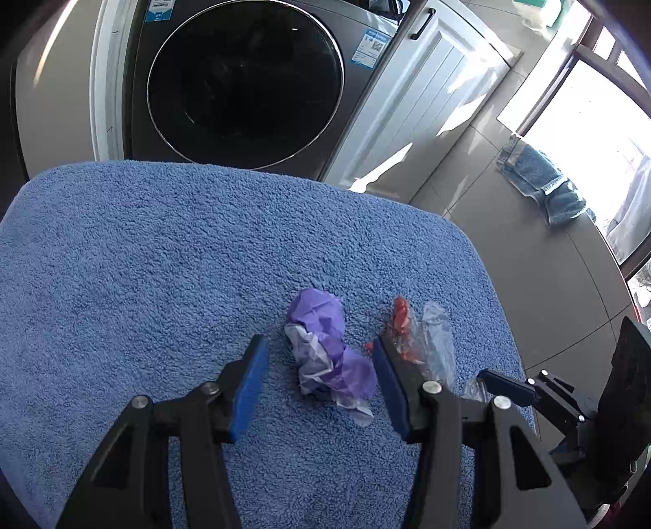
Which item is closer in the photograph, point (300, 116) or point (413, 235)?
point (413, 235)

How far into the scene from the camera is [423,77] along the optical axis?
509 mm

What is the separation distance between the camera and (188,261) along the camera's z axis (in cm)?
14.9

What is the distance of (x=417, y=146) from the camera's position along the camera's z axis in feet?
2.428

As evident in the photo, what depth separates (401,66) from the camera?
1.564 feet

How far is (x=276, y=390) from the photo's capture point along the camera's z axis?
0.129 meters

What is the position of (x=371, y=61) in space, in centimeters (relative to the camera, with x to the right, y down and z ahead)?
(12.3, -52.9, 44.6)

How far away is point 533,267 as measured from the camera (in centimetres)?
51.1

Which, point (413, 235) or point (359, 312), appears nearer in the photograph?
point (359, 312)

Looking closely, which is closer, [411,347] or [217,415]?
[217,415]

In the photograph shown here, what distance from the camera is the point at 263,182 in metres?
0.217

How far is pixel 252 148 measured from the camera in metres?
0.587

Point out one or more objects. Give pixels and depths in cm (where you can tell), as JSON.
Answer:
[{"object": "crumpled purple wrapper", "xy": [332, 354], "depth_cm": 11.9}, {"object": "clear wrapper", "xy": [423, 341]}, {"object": "blue fluffy towel", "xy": [162, 265], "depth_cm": 14.0}]

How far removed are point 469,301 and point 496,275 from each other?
1.750ft

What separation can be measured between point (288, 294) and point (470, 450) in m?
0.203

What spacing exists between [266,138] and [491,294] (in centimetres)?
60.6

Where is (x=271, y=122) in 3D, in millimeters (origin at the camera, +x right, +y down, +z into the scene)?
(-127, -379, 534)

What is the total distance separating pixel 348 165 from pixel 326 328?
2.484 ft
